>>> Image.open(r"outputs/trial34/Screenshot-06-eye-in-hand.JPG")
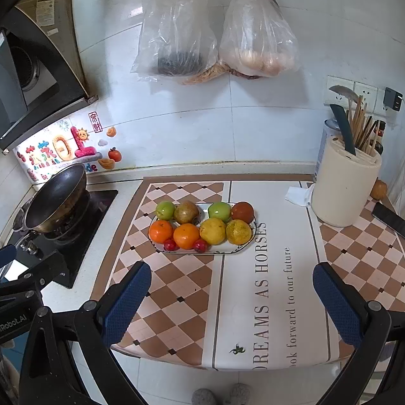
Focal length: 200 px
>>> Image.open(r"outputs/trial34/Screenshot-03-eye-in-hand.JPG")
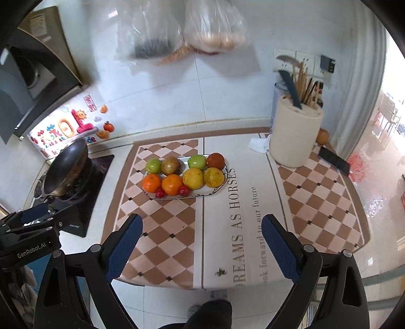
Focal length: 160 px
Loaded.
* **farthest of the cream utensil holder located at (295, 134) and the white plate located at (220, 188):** The white plate.
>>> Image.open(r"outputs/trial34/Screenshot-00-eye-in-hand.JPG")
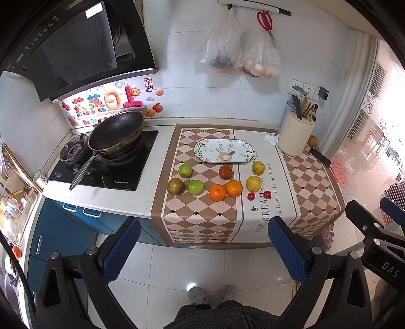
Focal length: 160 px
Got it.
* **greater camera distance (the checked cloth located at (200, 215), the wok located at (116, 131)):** The wok.
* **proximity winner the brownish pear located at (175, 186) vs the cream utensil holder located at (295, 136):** The brownish pear.
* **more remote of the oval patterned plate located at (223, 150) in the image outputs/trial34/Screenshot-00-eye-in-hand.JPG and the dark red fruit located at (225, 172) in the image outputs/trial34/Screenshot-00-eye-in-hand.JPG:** The oval patterned plate.
